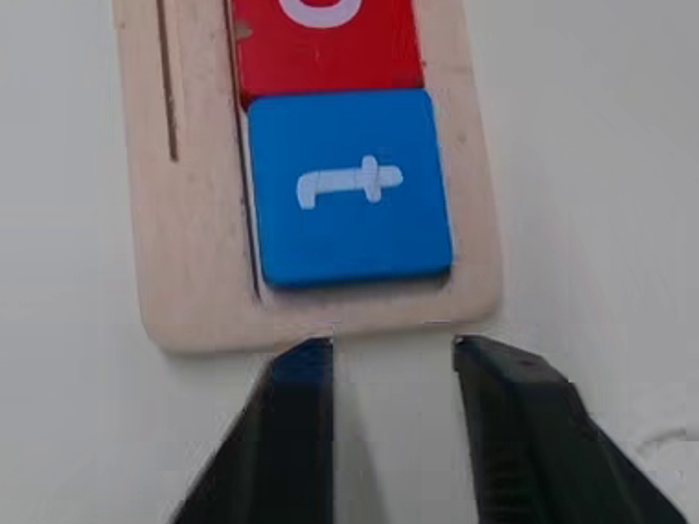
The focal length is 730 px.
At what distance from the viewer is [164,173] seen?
0.122m

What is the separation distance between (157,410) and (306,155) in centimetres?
5.0

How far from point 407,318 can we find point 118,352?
0.163ft

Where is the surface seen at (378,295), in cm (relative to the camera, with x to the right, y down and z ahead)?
(0.5, 0.6, 12.1)

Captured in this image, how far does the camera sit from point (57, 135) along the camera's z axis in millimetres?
131

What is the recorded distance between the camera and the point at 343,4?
0.126 meters

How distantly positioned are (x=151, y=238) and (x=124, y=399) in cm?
2.8

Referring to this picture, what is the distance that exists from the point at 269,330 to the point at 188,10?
58 mm

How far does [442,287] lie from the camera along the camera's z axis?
0.405 feet

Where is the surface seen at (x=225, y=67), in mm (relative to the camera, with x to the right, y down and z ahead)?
(-21, -34, 126)

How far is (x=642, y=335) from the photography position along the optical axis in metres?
0.139

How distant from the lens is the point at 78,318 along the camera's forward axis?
0.124 meters

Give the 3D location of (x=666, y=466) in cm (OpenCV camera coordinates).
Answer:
(5.9, 3.8, 13.4)

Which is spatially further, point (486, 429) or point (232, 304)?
point (232, 304)

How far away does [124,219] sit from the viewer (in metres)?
0.127

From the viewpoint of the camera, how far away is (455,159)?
13.0cm

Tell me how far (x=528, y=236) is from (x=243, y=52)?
2.42 inches

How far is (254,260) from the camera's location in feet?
0.394

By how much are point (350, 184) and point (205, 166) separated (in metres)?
0.025

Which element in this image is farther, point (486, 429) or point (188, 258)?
point (188, 258)
